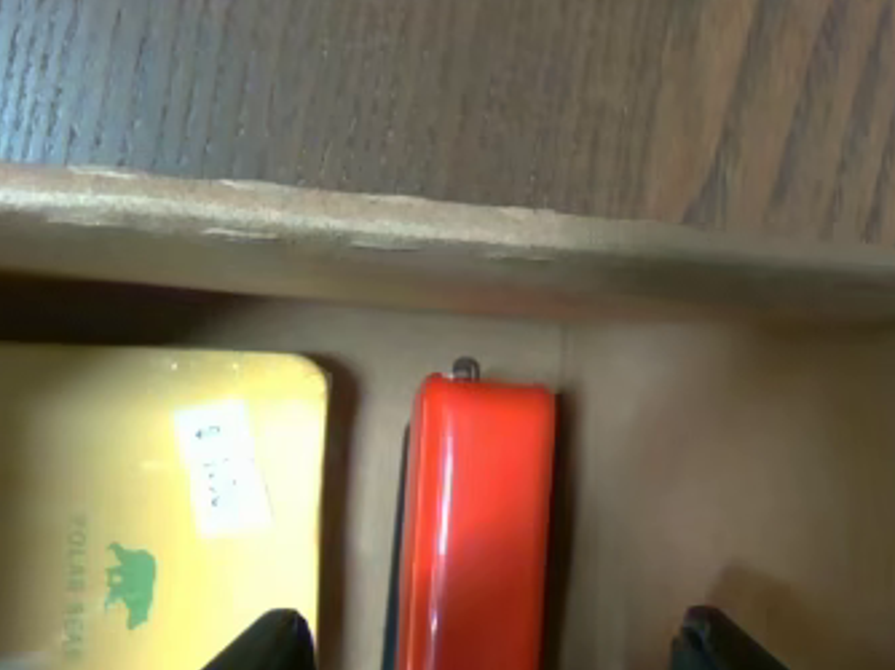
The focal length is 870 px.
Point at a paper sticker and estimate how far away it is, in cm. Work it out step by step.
Position in the image: (213, 427)
Edge pixels: (209, 406), (235, 532)
Apparent span = sqrt((235 - 209)**2 + (532 - 406)**2) = 129 px
Real span ~ 2.2 cm
Depth = focal length * real span / apparent span = 870 * 2.2 / 129 = 14.8 cm
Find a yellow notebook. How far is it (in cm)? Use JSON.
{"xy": [52, 526], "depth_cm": 14.0}
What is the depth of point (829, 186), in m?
0.18
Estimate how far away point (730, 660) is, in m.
0.08
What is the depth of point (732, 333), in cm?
11.5
